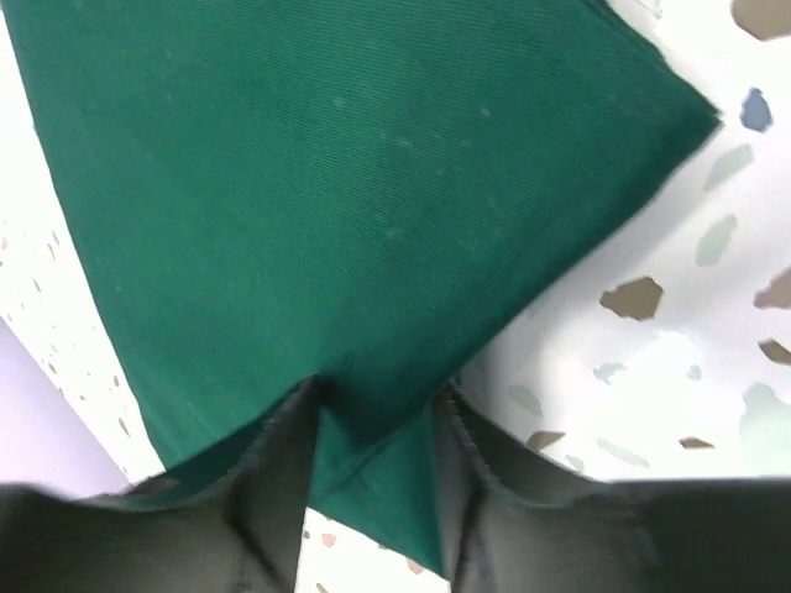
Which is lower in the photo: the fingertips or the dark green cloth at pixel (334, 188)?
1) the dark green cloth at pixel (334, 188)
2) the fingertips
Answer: 2
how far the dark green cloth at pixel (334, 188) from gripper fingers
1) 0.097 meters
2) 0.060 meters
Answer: 2
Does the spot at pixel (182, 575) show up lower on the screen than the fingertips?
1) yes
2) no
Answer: 1
